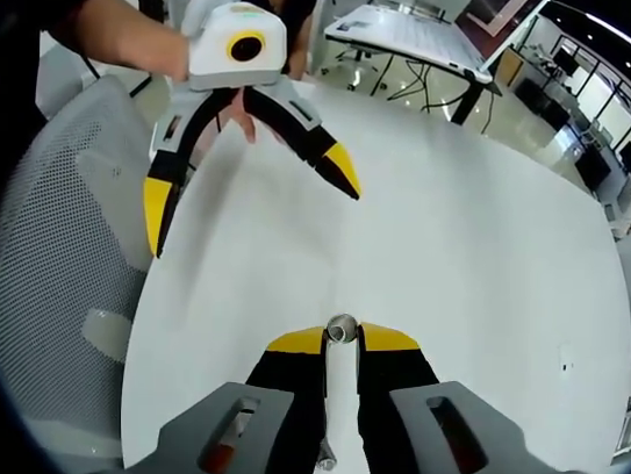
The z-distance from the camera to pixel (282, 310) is 0.222 metres.
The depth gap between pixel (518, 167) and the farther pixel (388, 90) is 1.350 metres.
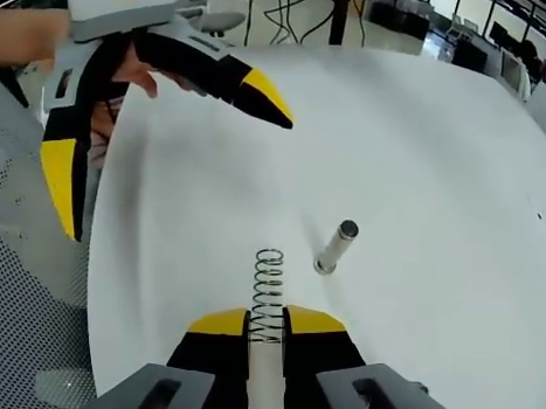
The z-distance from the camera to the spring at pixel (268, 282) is 0.171 metres.
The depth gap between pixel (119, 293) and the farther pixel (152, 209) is 0.044 metres.
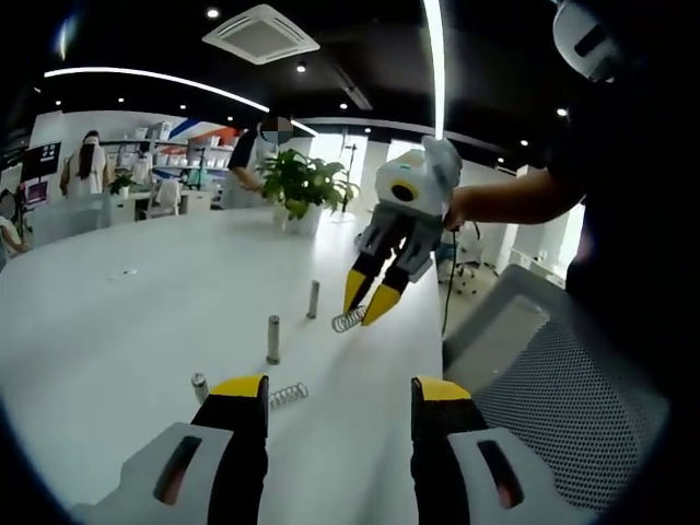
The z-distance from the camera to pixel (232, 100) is 3.542 metres.
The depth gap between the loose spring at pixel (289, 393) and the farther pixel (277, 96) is 3.385 metres.
